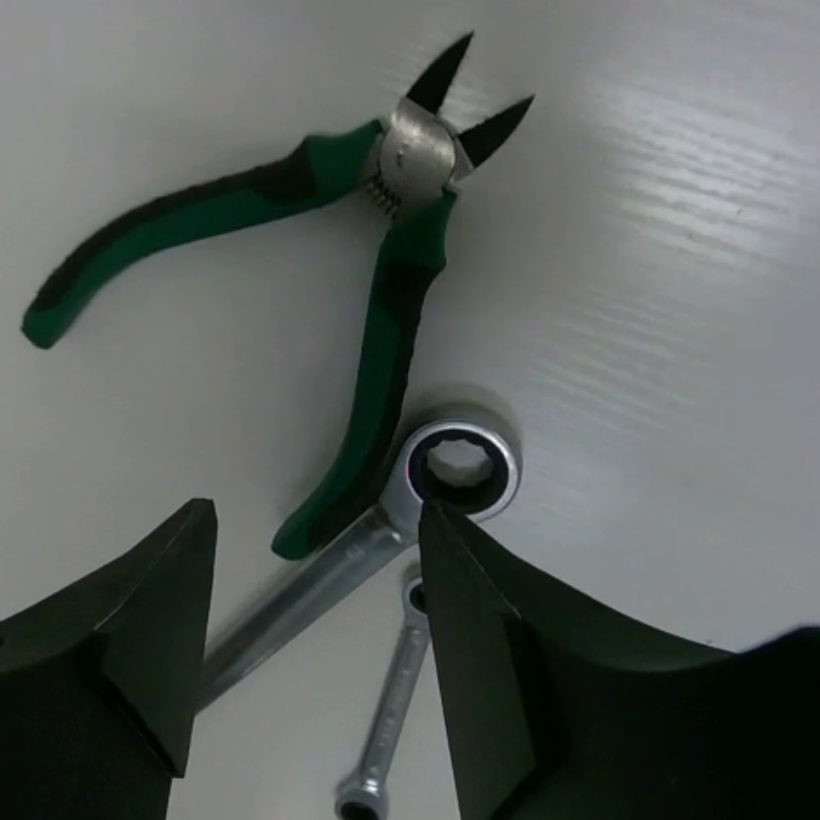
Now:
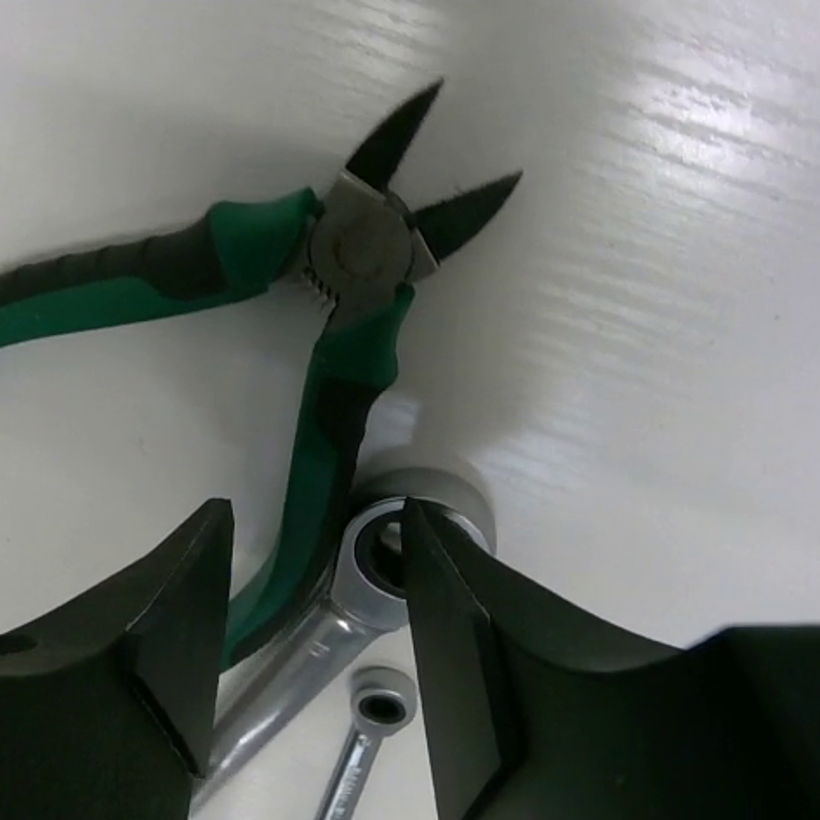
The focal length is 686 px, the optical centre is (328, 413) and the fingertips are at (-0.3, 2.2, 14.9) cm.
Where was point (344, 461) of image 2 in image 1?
[403, 344]
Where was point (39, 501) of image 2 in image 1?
[157, 406]
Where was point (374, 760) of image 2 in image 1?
[422, 662]
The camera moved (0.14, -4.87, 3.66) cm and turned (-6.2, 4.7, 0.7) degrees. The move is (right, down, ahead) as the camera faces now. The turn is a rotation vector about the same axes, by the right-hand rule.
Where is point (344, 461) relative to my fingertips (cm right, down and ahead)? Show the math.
In image 1: (403, 344)
Lens distortion: small
Corrected for the turn = (403, 344) rotated by (6.2, -4.7, -0.7) degrees = (346, 268)
Parallax in y = 268 − 461 = -193 px
Pixels from centre = 268 − 413 = -145 px
Depth = (focal length × move down − pixels from centre × move ahead) / parallax = (686 × (-4.87) − (-145) × 3.66) / (-193) = (-3340.82 − (-530.7)) / (-193) = -2810.12 / (-193) = 14.6 cm
Right of the camera = (x − centre x) × depth / focal length = (344 − 328) × 14.6 / 686 = 0.3 cm
Down from the camera = (y − centre y) × depth / focal length = (461 − 413) × 14.6 / 686 = 1.0 cm
Offset = (right, down, depth) − fingertips = (0.3, 1.0, 14.6) − (-0.3, 2.2, 14.9) = (0.6, -1.2, -0.3) cm
Is that point where the fingertips would close? maybe
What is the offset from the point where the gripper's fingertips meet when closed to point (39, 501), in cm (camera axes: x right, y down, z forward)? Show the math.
In image 1: (157, 406)
Lens distortion: small
Corrected for the turn = (157, 406) rotated by (6.2, -4.7, -0.7) degrees = (94, 333)
Parallax in y = 333 − 501 = -168 px
Pixels from centre = 333 − 413 = -80 px
Depth = (focal length × move down − pixels from centre × move ahead) / parallax = (686 × (-4.87) − (-80) × 3.66) / (-168) = (-3340.82 − (-292.8)) / (-168) = -3048.02 / (-168) = 18.1 cm
Right of the camera = (x − centre x) × depth / focal length = (39 − 328) × 18.1 / 686 = -7.6 cm
Down from the camera = (y − centre y) × depth / focal length = (501 − 413) × 18.1 / 686 = 2.3 cm
Offset = (right, down, depth) − fingertips = (-7.6, 2.3, 18.1) − (-0.3, 2.2, 14.9) = (-7.3, 0.1, 3.2) cm
Is that point where the fingertips would close? no
